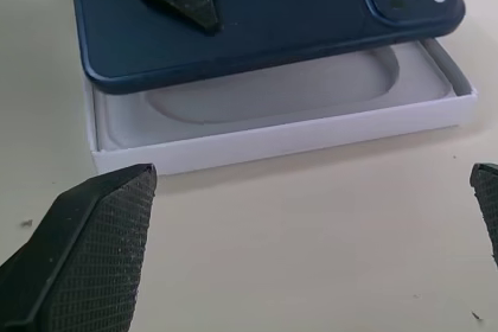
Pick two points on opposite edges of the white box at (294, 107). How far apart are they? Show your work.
True size ≈ 18.0 cm
Edges: (87, 133), (471, 86)
Apparent size = √((471 - 87)² + (133 - 86)²) = 387 px
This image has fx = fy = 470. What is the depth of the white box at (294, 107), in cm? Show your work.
Depth = focal length · true size / apparent size = 470 · 18.0 / 387 = 21.9 cm
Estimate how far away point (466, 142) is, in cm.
23.2
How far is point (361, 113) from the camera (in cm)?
21.1
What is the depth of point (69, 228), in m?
0.07
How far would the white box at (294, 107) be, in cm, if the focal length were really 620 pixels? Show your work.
Depth = focal length · true size / apparent size = 620 · 18.0 / 387 = 28.8 cm
